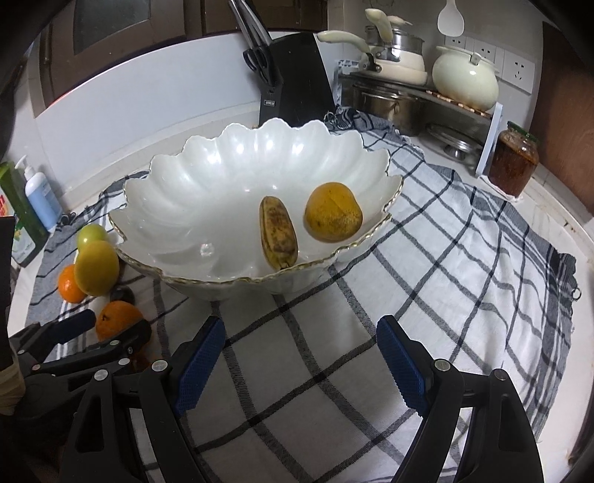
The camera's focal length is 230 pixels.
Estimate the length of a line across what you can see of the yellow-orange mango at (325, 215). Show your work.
Physical span ≈ 5.1 cm
Opposite edges: (304, 226), (356, 201)
Span in the image = √((356 - 304)² + (226 - 201)²) = 58 px
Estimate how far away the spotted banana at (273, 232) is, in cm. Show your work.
Physical span ≈ 2.8 cm
Opposite edges: (260, 235), (294, 228)
Span in the image = √((294 - 260)² + (235 - 228)²) = 35 px
Depth = focal length × physical span / span in the image = 230 × 2.8 / 35 = 18.4 cm
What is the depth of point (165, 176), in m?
0.241
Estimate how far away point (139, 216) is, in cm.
18.9
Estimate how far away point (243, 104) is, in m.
0.441
